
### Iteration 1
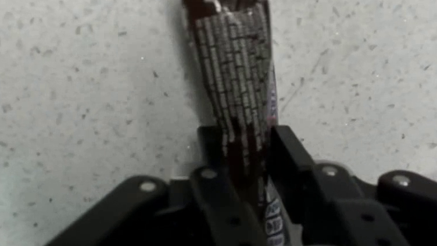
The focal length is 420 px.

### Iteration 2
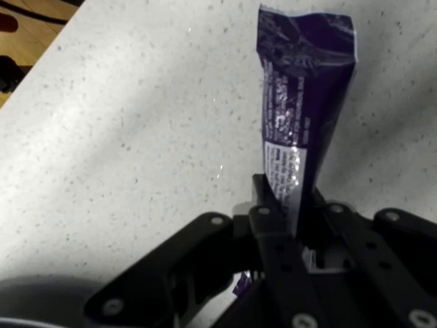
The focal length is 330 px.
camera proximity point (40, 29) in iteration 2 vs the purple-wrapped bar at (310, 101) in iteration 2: the purple-wrapped bar at (310, 101) in iteration 2

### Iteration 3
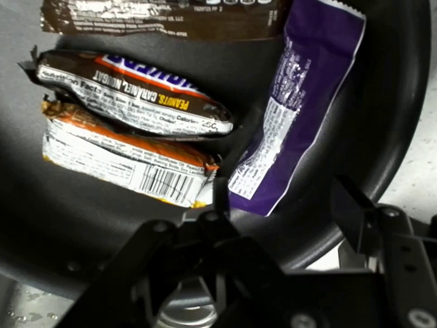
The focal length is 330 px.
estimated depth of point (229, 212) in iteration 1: 10.3 centimeters
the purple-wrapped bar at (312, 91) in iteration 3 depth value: 17.8 centimeters
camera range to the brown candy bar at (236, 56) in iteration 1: 14.1 centimeters
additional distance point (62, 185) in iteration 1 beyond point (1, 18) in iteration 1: 2.8 centimeters
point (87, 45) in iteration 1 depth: 16.8 centimeters
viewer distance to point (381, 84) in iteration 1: 19.1 centimeters
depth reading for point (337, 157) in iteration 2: 22.5 centimeters
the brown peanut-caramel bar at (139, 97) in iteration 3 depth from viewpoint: 19.8 centimeters
